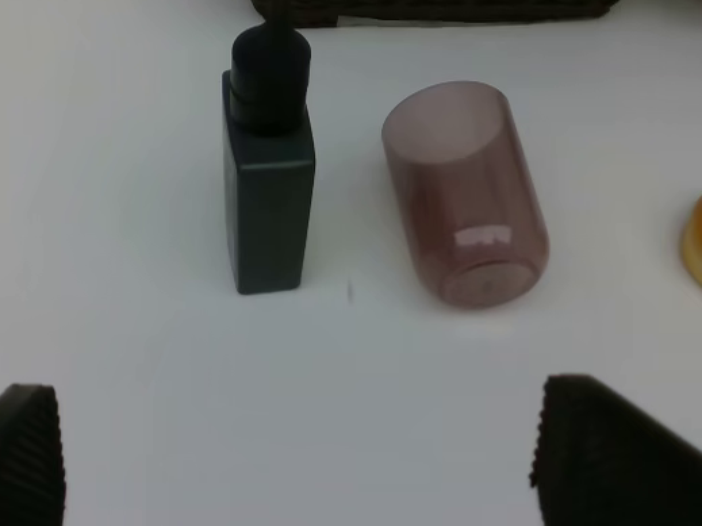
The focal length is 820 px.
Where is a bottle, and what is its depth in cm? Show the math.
Position in the image: (267, 127)
Edges: (225, 159), (314, 156)
Apparent size = sqrt((314 - 225)^2 + (159 - 156)^2) = 89 px
Actual size ≈ 3.6 cm
Distance from the camera = focal length * actual size / apparent size = 820 * 3.6 / 89 = 33.2 cm
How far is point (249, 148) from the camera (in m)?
0.325
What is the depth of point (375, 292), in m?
0.419
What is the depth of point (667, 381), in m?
0.390
